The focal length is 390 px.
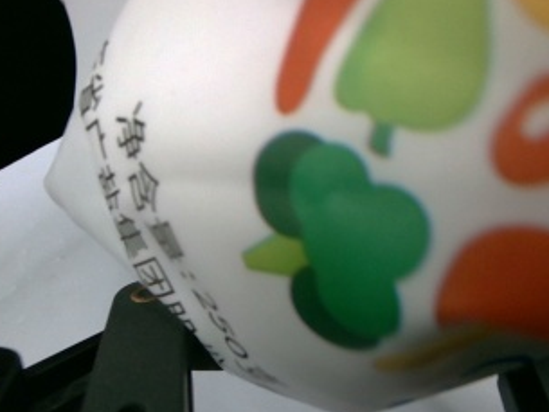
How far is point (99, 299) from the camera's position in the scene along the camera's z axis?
195mm

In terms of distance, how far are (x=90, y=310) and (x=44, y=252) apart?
0.07 m

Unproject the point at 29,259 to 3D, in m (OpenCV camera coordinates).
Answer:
(-0.141, 0.031, 0.232)

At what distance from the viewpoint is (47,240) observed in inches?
9.47

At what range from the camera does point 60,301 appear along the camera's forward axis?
0.659 feet

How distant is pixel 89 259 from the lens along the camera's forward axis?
0.715ft

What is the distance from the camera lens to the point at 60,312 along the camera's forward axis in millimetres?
196

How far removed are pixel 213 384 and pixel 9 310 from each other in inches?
5.04

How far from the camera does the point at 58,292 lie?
0.676 ft

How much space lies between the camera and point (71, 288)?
0.21 meters

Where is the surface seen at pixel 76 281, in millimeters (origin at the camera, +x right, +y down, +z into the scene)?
(-102, 39, 208)

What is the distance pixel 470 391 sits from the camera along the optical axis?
4.76 inches

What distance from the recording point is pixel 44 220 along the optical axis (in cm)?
25.7

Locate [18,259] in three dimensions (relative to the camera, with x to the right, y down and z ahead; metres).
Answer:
(-0.148, 0.031, 0.235)
